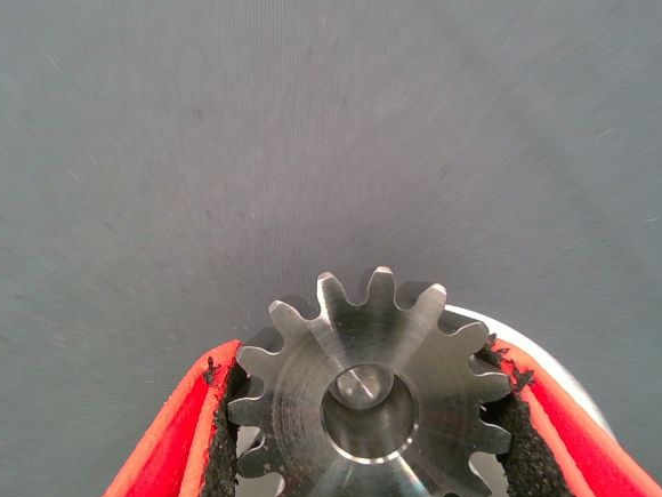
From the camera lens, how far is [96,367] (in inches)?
5.23

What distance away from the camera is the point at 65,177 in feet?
0.441

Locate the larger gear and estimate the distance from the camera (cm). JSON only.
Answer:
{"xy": [372, 411], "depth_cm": 7.8}

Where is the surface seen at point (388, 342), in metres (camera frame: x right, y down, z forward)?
(0.010, 0.016, 0.074)

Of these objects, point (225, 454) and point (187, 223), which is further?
point (187, 223)

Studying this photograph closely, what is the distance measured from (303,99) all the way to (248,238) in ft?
0.153

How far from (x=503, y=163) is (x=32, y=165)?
0.148m

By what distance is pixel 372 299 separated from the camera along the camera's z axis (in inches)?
2.94

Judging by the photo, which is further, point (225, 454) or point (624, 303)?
point (624, 303)

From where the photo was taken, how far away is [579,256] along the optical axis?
5.39 inches

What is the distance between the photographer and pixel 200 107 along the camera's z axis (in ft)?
0.446

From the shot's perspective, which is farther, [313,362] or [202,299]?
[202,299]

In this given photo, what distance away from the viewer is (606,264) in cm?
13.7

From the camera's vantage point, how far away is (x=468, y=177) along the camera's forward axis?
0.450 feet

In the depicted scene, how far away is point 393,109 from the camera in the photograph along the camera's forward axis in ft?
0.451

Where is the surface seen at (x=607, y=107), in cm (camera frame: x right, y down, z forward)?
(8.8, -4.5, 13.9)

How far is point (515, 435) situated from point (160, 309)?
0.103 meters

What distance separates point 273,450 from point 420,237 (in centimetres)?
8.2
